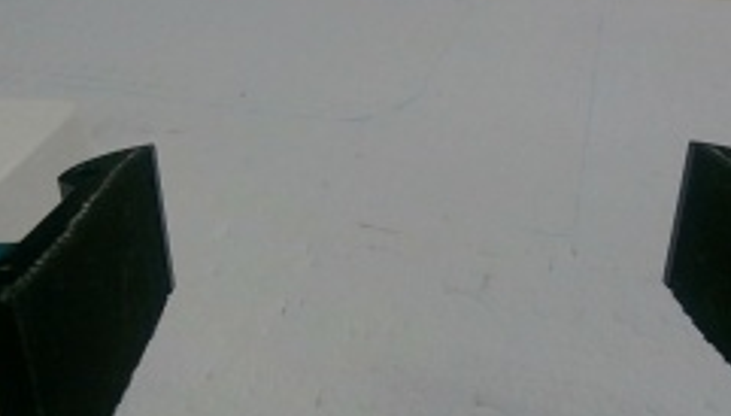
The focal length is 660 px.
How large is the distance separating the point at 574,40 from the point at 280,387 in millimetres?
248

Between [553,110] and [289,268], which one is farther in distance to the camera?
[553,110]

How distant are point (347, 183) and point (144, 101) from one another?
117 mm

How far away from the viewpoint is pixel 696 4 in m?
0.370

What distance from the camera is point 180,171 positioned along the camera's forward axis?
245mm

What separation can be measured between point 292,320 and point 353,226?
45 millimetres

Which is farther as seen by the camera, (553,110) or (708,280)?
(553,110)

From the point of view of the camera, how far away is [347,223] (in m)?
0.214

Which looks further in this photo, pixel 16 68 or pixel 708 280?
pixel 16 68

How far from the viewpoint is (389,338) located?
6.80 inches

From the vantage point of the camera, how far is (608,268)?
0.192 meters

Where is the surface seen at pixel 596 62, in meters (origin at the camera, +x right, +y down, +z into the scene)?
(0.109, -0.068, 0.311)

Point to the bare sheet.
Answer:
[438,159]

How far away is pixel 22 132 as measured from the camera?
21.0 cm

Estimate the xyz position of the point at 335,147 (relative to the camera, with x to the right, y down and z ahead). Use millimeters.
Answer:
(-12, -23, 254)

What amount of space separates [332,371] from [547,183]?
108 millimetres

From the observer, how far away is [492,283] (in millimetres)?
189

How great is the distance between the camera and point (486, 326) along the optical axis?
175 mm
